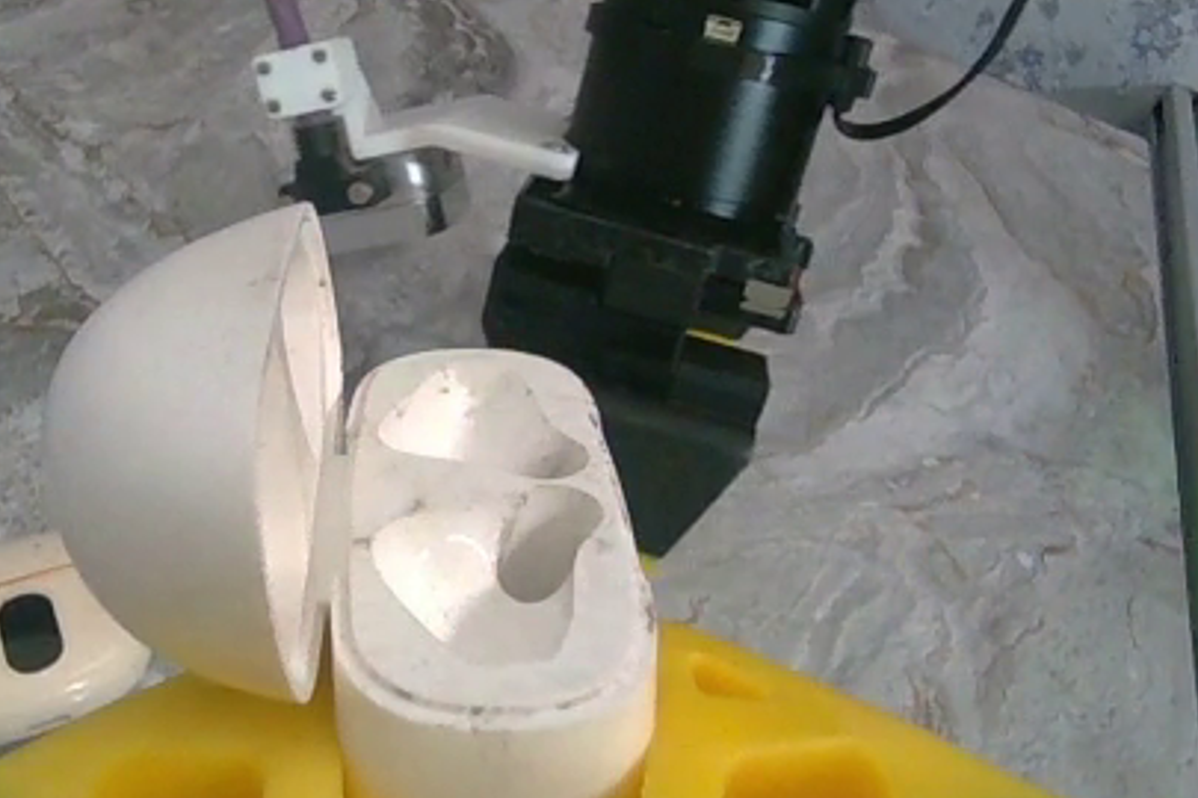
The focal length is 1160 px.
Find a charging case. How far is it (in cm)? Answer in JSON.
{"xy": [433, 530], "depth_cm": 7.2}
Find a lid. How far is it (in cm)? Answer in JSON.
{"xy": [190, 427], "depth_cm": 6.5}
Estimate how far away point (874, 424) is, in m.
0.40
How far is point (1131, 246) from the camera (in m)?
0.51
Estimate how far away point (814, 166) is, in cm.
50.2
